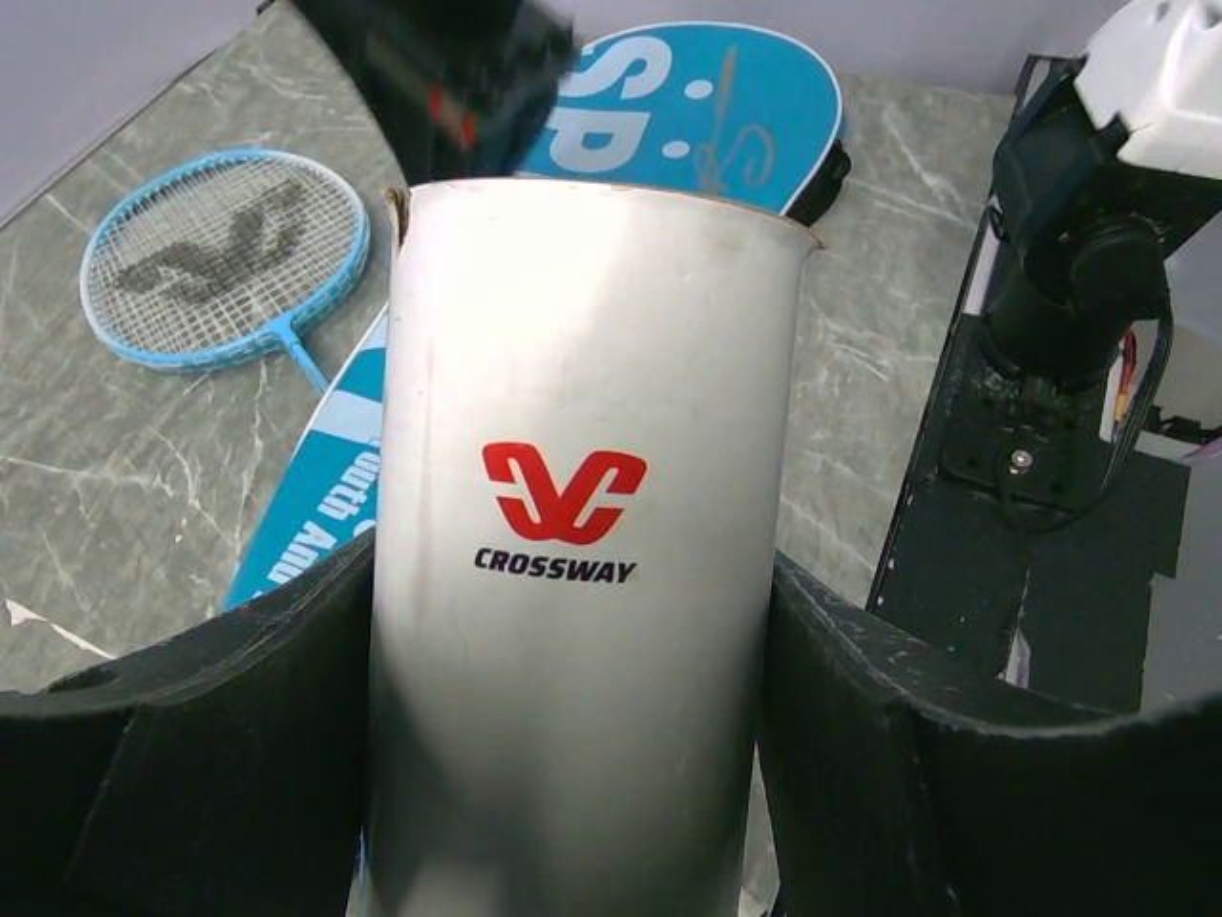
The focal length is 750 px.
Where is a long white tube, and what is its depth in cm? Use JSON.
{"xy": [592, 339], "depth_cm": 9.4}
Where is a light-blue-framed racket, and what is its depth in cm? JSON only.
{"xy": [226, 256], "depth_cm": 52.3}
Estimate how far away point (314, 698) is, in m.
0.102
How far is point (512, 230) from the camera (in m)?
0.095
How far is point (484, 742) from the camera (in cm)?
9.7
